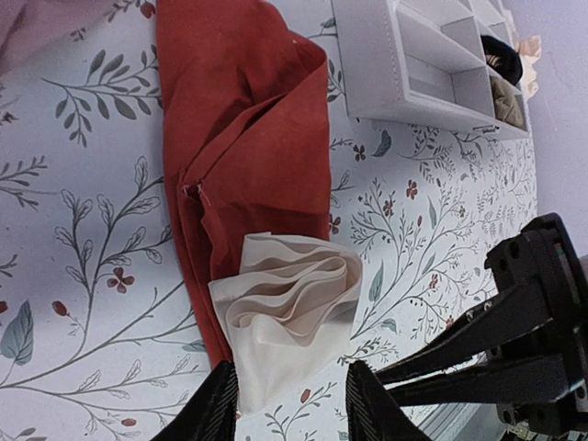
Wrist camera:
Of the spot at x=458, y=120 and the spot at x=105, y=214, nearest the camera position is the spot at x=105, y=214.
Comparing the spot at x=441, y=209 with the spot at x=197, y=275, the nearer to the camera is the spot at x=197, y=275.
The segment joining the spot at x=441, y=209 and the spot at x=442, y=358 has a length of 20.4 cm.
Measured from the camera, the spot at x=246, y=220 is 15.2 cm away.
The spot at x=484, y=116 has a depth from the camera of 23.6 cm.
